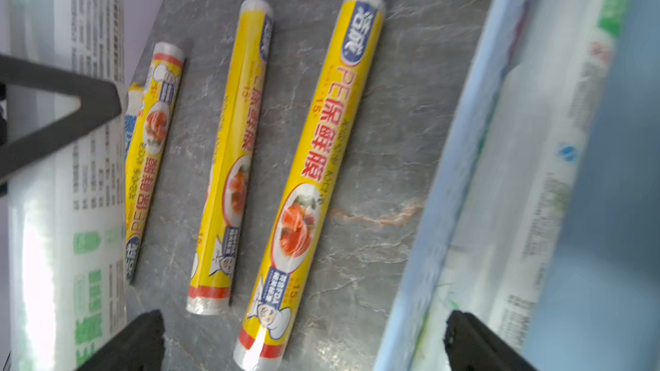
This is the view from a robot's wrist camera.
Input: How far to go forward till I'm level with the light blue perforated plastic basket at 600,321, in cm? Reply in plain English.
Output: The fingertips would draw level with the light blue perforated plastic basket at 600,321 after a forward move of 5.1 cm.
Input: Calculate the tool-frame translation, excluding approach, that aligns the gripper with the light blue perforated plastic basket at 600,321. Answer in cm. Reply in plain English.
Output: The sideways and vertical offset from the gripper's axis to the light blue perforated plastic basket at 600,321 is 16.3 cm to the right and 6.0 cm down.
